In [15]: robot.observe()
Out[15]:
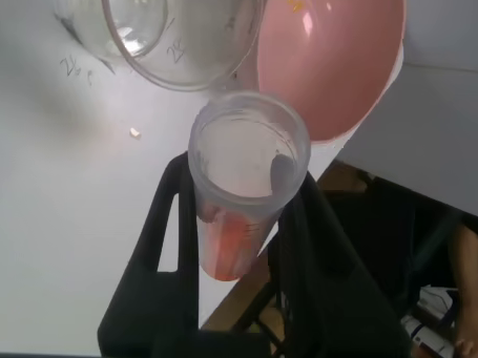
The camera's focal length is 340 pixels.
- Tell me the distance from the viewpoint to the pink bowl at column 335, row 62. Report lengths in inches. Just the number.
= 12.6
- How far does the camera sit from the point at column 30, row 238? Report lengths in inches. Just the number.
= 9.7
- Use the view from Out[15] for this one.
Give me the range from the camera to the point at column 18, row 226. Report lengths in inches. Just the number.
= 9.4
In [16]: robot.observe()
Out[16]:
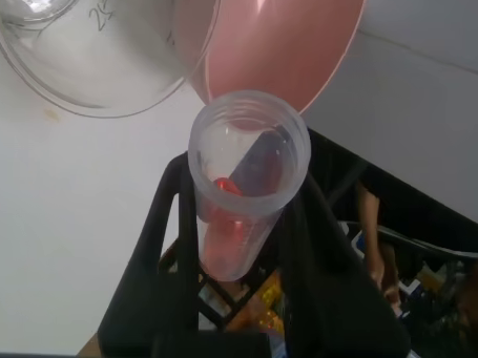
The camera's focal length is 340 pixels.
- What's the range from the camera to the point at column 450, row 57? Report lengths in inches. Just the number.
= 14.2
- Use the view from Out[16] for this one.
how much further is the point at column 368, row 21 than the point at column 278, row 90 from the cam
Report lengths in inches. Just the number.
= 4.3
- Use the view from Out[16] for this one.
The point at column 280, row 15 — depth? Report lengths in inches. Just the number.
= 10.9
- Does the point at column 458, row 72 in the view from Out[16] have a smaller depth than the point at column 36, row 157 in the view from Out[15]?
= no
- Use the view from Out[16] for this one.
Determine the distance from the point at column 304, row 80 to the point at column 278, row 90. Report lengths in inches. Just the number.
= 0.9
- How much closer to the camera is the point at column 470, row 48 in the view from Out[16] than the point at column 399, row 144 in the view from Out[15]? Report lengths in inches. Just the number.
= 12.0
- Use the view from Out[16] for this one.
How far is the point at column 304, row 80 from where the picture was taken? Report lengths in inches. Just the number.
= 11.1
